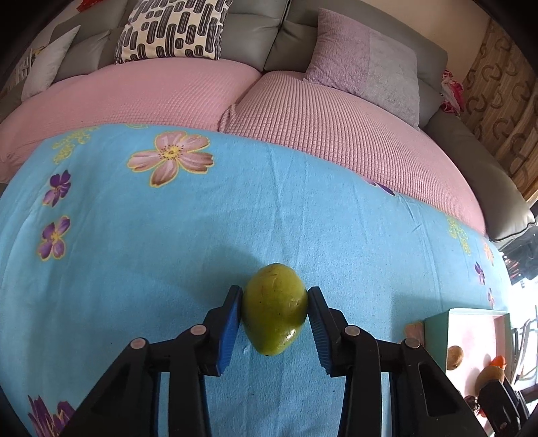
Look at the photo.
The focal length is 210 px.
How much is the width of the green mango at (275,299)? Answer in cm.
~3.4 cm
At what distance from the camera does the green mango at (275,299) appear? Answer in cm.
~9.7 cm
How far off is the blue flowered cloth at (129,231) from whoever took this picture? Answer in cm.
~12.4 cm
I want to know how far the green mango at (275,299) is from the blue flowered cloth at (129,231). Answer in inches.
~4.5 in
